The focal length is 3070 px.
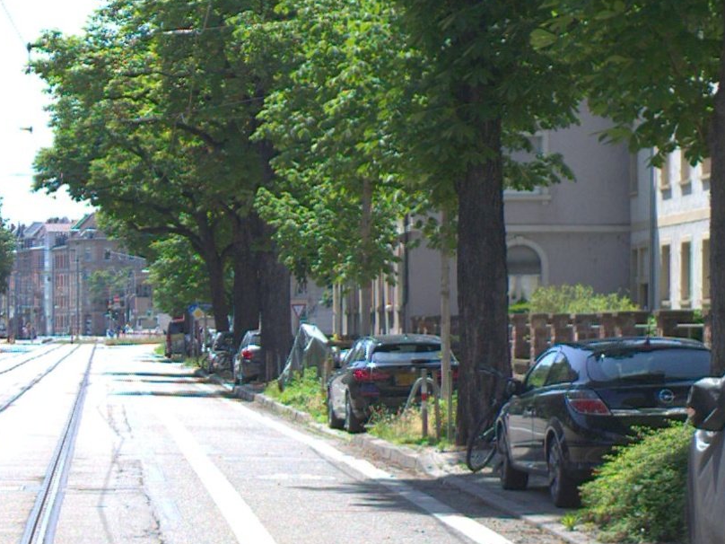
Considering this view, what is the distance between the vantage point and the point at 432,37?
3418 centimetres

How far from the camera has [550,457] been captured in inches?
1077

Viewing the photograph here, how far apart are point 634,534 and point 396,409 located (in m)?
18.6

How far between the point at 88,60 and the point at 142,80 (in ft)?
5.45

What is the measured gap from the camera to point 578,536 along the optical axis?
2375cm

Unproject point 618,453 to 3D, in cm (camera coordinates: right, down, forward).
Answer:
(212, 150, 2567)

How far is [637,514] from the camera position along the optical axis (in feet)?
74.7

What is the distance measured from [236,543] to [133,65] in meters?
54.8

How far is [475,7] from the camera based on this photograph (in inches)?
1332

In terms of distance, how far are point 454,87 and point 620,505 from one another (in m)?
11.4

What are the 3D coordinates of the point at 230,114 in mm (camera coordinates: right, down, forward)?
(-3217, -3815, 75070)

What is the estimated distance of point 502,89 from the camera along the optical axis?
3340cm

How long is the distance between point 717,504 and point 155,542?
15.8ft

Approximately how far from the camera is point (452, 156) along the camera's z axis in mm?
33942

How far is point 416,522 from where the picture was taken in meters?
25.3

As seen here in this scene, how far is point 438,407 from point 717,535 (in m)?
23.4

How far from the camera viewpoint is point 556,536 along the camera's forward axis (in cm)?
2424

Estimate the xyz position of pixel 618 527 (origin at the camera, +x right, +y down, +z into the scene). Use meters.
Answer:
(1.95, 1.93, 23.50)
